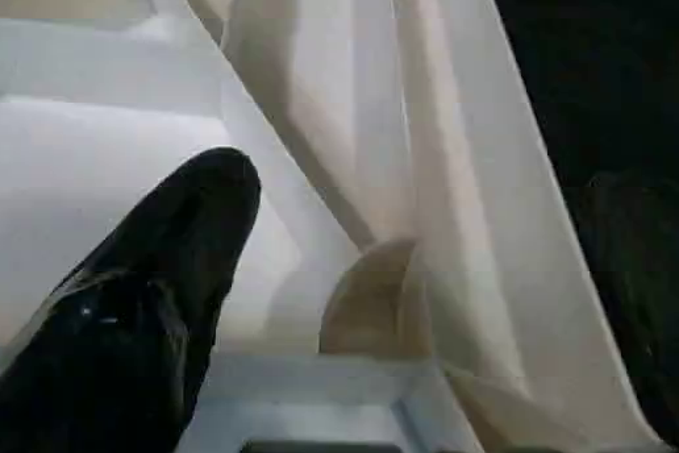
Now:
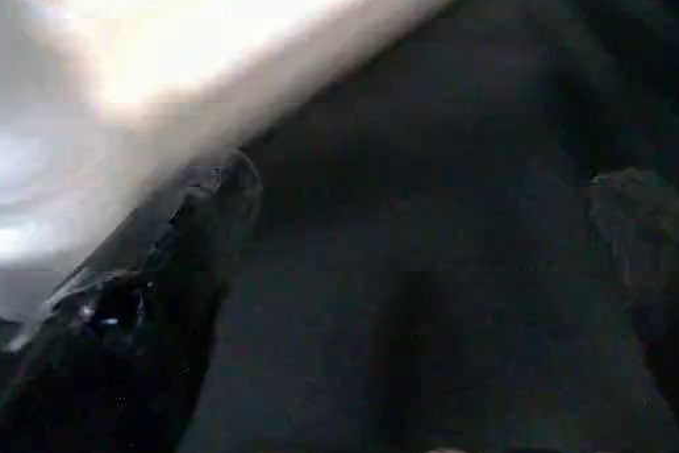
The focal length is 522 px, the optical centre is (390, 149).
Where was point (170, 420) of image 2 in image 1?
on the gripper
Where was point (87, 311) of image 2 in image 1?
on the gripper
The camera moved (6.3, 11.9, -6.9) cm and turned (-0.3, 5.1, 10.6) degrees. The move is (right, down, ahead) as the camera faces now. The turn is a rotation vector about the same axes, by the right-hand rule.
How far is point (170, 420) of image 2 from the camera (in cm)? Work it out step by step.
Same point in image 1: it moves with the camera, so can't triangulate
Estimated depth ≈ 7.0 cm
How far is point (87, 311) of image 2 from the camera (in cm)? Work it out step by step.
Same point in image 1: it moves with the camera, so can't triangulate
Estimated depth ≈ 6.0 cm
